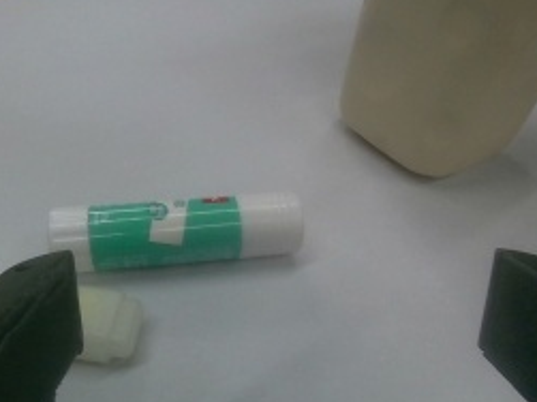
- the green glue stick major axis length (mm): 95
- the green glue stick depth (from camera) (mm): 173
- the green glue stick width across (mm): 24
